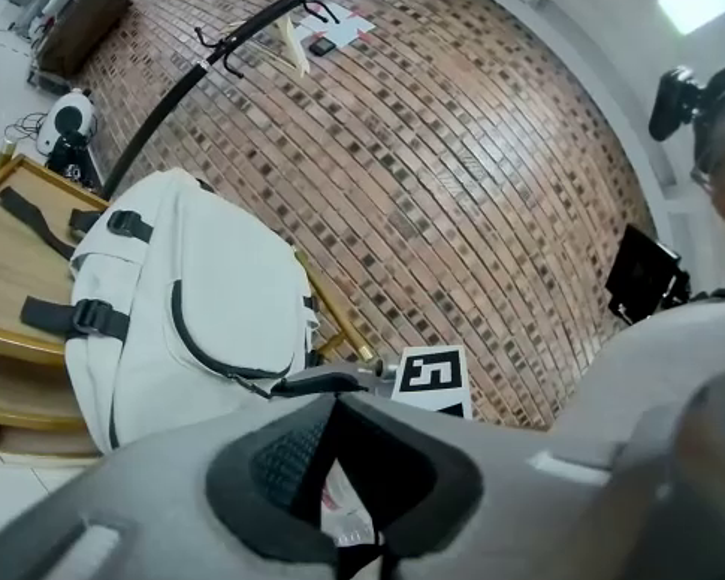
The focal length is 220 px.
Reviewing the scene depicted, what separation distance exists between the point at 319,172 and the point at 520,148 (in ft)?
2.732

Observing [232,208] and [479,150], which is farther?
[479,150]

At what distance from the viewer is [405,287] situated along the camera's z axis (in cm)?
84.5

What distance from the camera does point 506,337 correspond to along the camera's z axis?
87.8cm

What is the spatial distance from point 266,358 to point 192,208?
24.3 cm

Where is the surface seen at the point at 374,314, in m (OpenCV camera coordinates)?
(0.046, 0.094, 0.861)

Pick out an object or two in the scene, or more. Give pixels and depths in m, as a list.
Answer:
- backpack (196, 311): 0.217 m

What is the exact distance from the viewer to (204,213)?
0.275 metres

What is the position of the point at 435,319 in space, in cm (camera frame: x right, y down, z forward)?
(28.5, 11.3, 86.4)

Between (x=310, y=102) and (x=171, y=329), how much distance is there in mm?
947

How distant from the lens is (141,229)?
7.48 inches

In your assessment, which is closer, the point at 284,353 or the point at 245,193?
the point at 284,353

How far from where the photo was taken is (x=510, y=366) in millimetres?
902

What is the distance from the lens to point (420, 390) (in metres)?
0.168

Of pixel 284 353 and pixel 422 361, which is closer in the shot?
pixel 422 361

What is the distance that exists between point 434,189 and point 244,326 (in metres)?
0.785

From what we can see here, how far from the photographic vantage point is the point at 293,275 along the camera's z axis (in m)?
0.434

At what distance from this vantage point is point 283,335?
34.9 cm
